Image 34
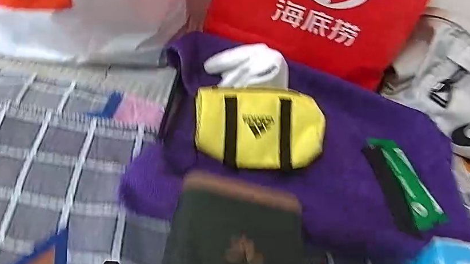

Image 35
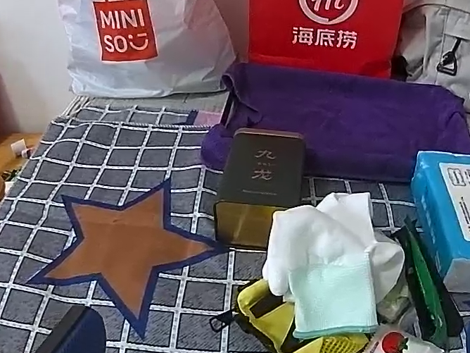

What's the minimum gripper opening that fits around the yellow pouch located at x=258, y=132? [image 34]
7.0 cm
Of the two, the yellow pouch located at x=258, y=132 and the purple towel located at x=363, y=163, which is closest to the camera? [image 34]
the yellow pouch
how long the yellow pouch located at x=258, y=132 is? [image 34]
11.2 cm
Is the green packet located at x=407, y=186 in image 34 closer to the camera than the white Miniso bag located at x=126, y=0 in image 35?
yes
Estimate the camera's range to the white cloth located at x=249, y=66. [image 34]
32.7 cm
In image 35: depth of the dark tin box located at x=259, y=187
40.1 cm
